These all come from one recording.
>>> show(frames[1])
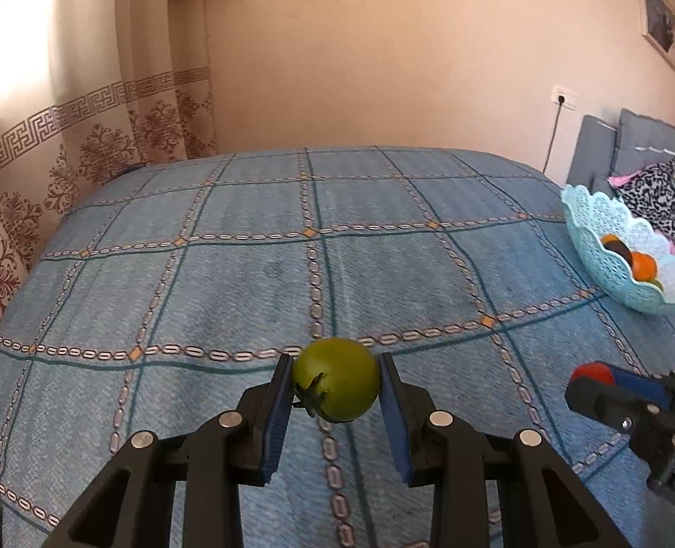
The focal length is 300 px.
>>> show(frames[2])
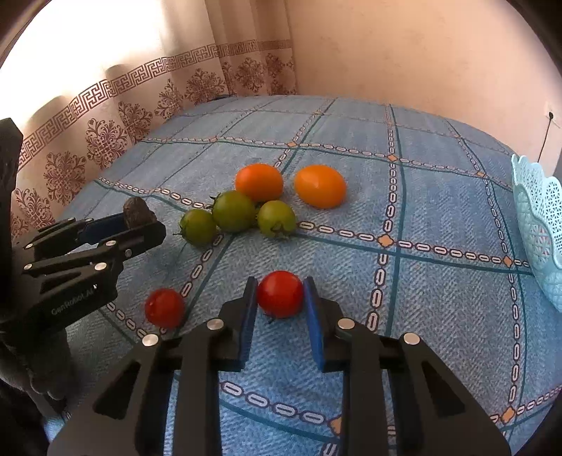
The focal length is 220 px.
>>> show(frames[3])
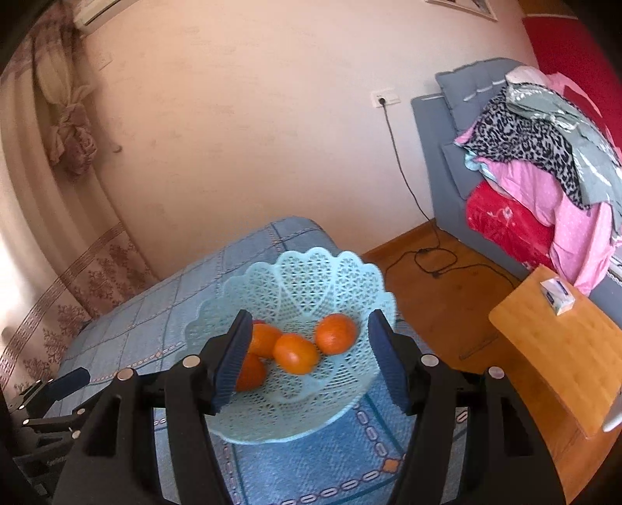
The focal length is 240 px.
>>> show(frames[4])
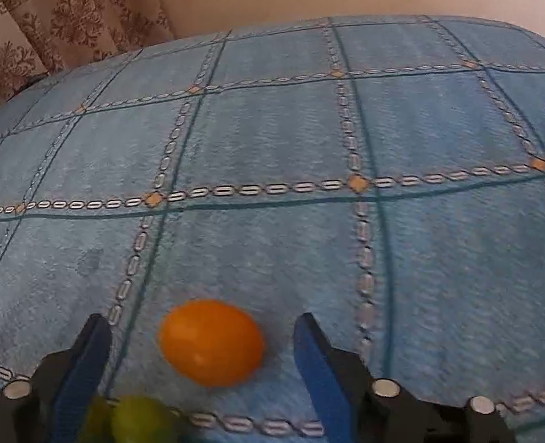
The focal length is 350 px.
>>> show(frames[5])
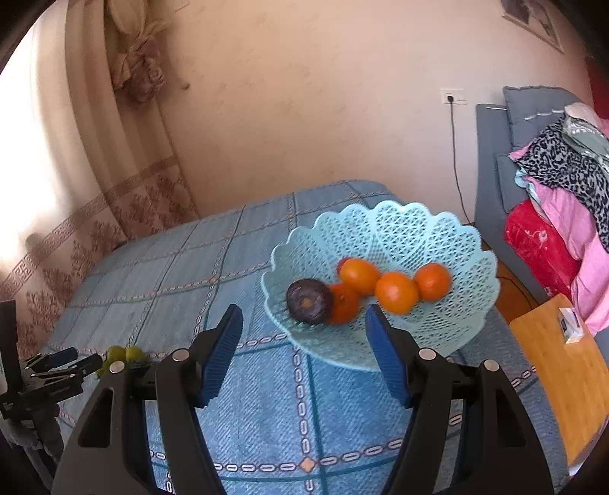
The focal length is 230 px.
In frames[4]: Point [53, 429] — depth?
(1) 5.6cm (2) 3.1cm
1
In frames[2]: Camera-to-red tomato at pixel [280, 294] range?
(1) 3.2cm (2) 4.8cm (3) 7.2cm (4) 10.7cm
4
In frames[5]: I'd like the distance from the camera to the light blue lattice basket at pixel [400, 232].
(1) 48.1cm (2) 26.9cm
2
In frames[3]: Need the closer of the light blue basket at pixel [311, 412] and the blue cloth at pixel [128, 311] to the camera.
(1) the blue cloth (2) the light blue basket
2
